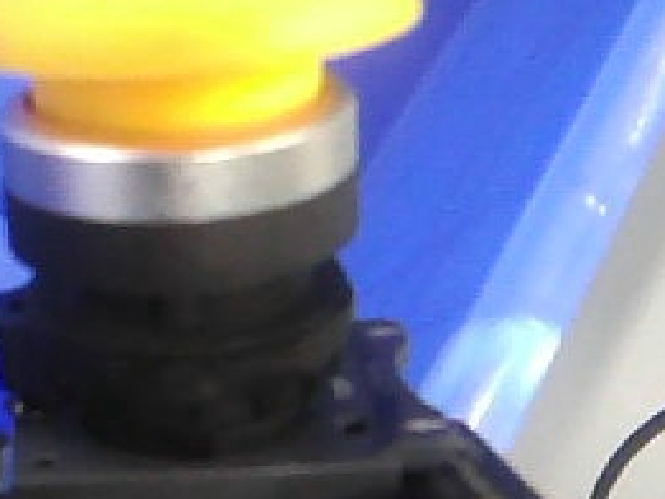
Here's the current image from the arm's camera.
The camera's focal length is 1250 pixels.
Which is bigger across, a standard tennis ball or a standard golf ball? A standard tennis ball is bigger across than a golf ball.
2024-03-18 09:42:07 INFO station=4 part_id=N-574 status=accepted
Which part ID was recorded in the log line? N-574
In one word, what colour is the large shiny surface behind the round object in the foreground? Blue
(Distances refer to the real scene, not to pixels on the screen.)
How distant is the spot at (470, 141) from the spot at (513, 332)? 10.0 centimeters
Let me check the distance from the spot at (248, 380) to the yellow button at (177, 11). 3.1 centimeters
What depth does the camera see the yellow button at (177, 11) at? 8.8 centimeters
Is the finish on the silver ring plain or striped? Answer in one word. Plain
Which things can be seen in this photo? A yellow button-like top with a silver ring on a black base, a shiny blue object behind it, and part of a dark cable on a pale surface.
I need to know: is the spot at (470, 141) nearer the camera than the spot at (347, 42) is? (Y/N) N
